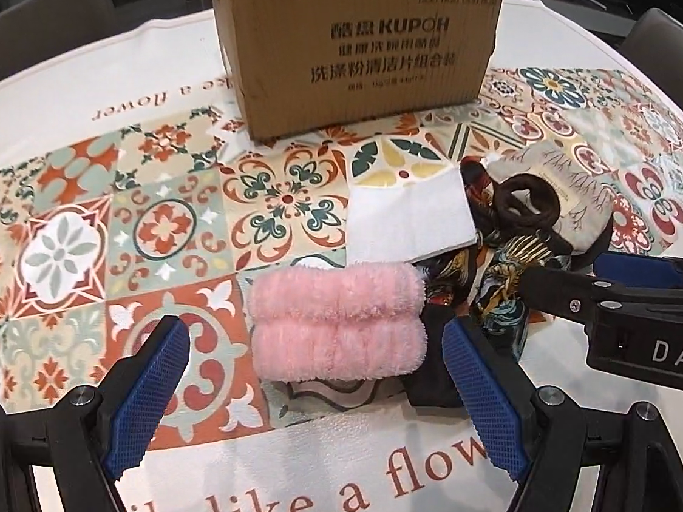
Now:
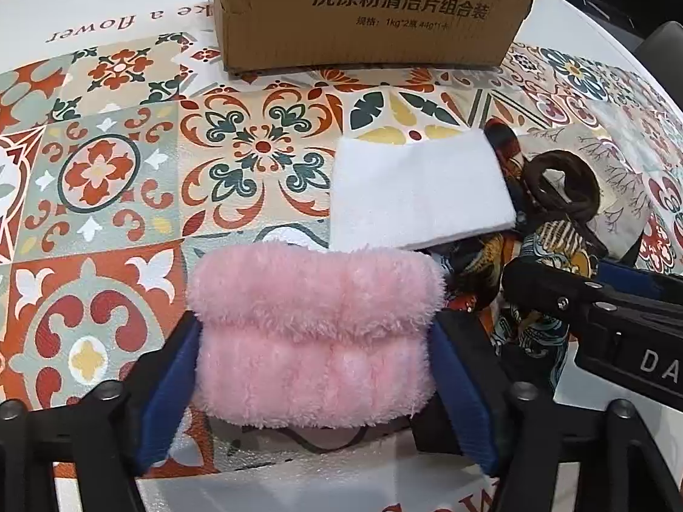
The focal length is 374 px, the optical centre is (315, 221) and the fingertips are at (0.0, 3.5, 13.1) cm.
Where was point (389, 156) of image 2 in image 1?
[383, 198]
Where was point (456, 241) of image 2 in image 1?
[435, 257]
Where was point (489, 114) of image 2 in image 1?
[467, 145]
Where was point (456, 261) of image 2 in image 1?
[434, 269]
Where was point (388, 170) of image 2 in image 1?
[382, 209]
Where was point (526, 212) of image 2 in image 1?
[498, 227]
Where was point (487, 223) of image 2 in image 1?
[455, 242]
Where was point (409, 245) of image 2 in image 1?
[395, 261]
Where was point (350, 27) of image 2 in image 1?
[344, 94]
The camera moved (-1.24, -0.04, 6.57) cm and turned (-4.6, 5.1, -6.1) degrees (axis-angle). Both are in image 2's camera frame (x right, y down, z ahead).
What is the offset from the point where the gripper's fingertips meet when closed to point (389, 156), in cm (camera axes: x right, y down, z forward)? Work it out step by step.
Match in image 1: (383, 198)
Lens distortion: small
Corrected for the turn = (383, 198) rotated by (4.6, -5.1, 6.1) degrees = (353, 174)
Disparity in x = 353 - 389 = -36 px
Pixels from centre = 353 - 315 = 38 px
Depth = (focal length * move right - pixels from centre * move ahead) / disparity = (374 * (-1.24) - 38 * 6.57) / (-36) = (-463.76 - 249.66) / (-36) = -713.42 / (-36) = 19.8 cm
Right of the camera = (x - centre x) * depth / focal length = (389 - 315) * 19.8 / 374 = 3.9 cm
Down from the camera = (y - centre y) * depth / focal length = (156 - 221) * 19.8 / 374 = -3.4 cm
From the fingertips = (right, down, depth) - fingertips = (3.9, -3.4, 19.8) - (0.0, 3.5, 13.1) = (3.9, -6.9, 6.7) cm
Would the fingertips close on that exact spot? no
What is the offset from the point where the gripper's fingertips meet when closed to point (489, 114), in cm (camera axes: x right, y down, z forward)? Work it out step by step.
Match in image 1: (467, 145)
Lens distortion: too large to triangulate
Estimated depth ≈ 24.0 cm
Right of the camera ≈ 12.5 cm
Down from the camera ≈ -7.6 cm
From the fingertips = (right, down, depth) - fingertips = (12.5, -7.6, 24.0) - (0.0, 3.5, 13.1) = (12.5, -11.1, 10.9) cm
Would the fingertips close on that exact spot? no
